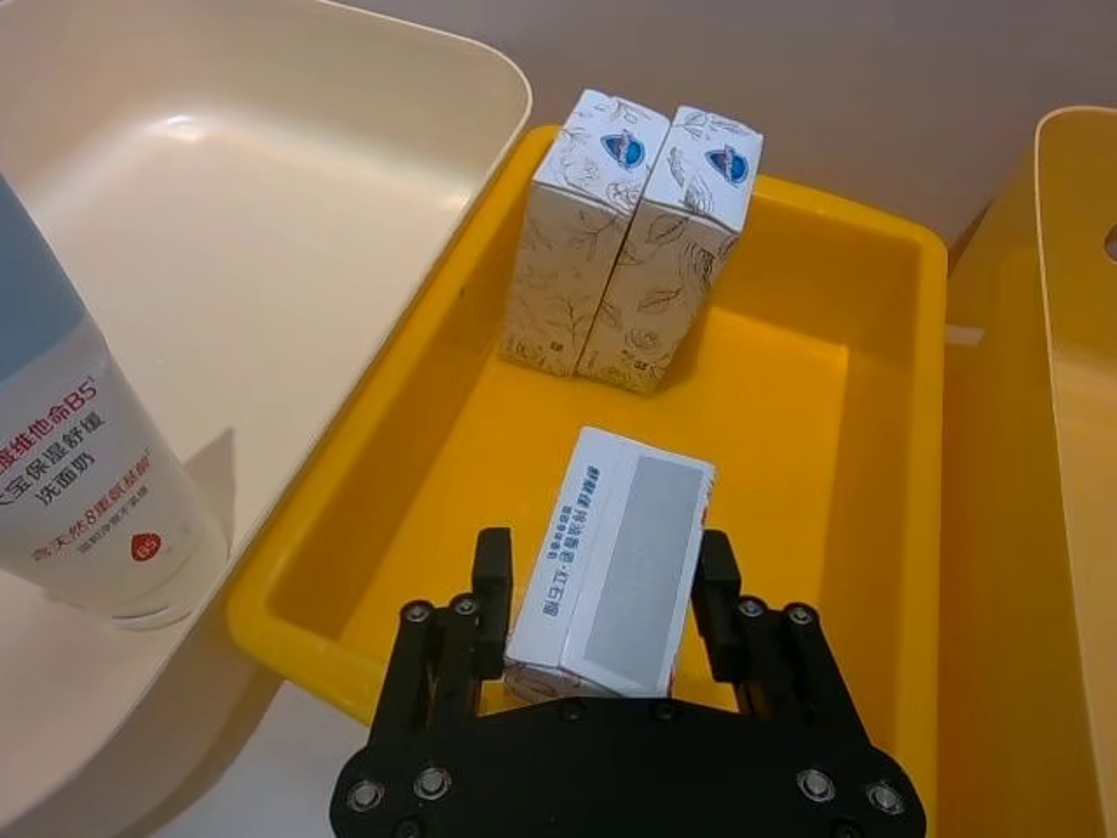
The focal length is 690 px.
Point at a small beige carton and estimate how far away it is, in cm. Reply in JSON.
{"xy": [688, 222], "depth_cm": 22.5}
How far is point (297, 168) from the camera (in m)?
0.38
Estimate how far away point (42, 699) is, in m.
0.22
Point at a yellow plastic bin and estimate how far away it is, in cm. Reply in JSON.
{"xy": [805, 384], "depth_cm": 31.7}
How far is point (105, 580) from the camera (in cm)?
19.9
